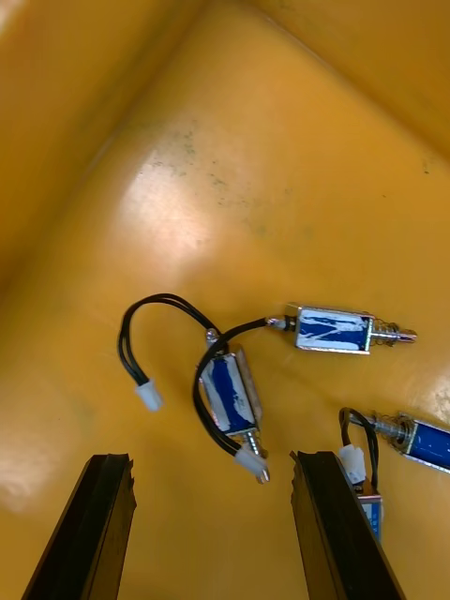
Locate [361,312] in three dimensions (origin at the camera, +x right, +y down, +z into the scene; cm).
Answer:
(5.7, 0.8, 14.3)

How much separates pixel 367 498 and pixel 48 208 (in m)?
0.16

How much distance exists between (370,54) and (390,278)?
85 mm

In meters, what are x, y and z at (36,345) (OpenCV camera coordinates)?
(-0.070, 0.021, 0.143)

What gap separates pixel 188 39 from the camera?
0.14m

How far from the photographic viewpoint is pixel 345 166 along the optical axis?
147mm

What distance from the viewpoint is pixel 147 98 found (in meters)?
0.14

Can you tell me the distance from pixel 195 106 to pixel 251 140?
26mm

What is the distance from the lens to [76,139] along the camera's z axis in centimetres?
12.4

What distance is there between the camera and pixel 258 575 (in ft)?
0.50

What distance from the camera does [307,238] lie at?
0.484 feet

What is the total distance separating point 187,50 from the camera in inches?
5.57

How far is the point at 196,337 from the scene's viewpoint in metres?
0.15

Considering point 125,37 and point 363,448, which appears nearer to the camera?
point 125,37

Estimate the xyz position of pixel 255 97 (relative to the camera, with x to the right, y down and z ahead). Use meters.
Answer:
(0.016, -0.077, 0.144)

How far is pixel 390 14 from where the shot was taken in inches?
4.72

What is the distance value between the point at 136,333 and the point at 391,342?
101mm

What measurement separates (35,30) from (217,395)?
11.8 cm

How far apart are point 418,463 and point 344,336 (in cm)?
6.9

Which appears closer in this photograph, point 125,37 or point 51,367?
point 125,37

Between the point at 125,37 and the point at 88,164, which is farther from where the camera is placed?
the point at 88,164
